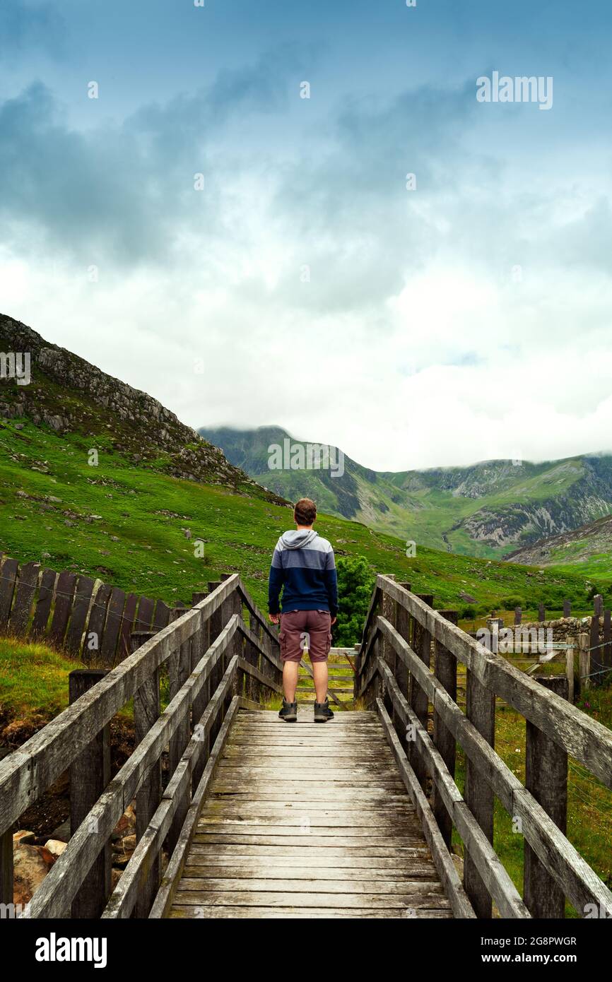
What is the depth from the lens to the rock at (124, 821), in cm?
576.6
